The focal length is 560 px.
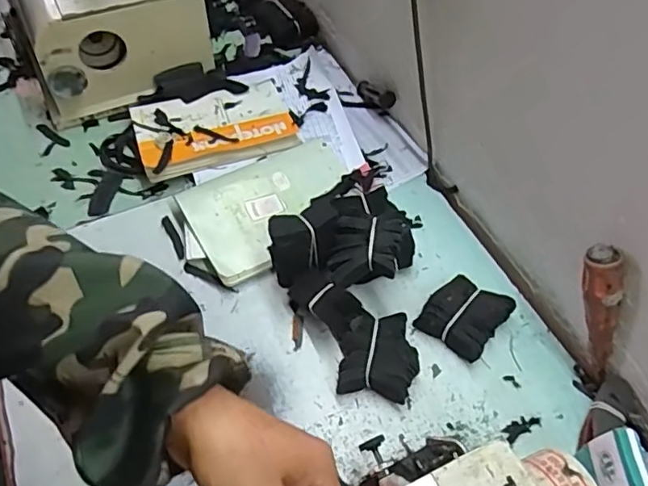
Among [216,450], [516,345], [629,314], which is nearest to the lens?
[216,450]

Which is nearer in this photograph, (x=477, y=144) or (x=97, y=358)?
(x=97, y=358)

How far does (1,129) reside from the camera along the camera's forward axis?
31.09 inches

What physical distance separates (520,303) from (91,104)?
0.63 m

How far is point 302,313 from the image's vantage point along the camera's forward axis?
61.0cm

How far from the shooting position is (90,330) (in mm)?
290

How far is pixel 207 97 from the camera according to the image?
2.555ft

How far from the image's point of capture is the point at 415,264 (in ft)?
2.12

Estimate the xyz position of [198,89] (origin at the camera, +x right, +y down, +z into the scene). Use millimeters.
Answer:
(-176, -217, 791)

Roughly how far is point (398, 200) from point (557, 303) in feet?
0.74

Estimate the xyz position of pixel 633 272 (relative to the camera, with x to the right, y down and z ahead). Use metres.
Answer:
(0.271, 0.026, 0.484)

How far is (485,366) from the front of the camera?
1.890 feet

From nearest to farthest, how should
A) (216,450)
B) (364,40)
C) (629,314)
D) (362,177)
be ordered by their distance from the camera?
(216,450), (629,314), (362,177), (364,40)

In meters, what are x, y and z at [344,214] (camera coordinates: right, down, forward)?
(0.022, -0.031, 0.613)

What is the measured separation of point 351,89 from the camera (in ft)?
2.73

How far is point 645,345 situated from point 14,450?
58.1 cm

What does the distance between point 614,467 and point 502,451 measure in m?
0.13

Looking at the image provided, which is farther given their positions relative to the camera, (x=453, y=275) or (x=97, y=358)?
(x=453, y=275)

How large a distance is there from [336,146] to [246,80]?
0.19 metres

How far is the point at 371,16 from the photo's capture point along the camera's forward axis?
823 millimetres

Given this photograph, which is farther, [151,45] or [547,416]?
[151,45]

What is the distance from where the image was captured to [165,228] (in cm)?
67.4

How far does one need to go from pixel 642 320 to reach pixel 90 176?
2.138 feet
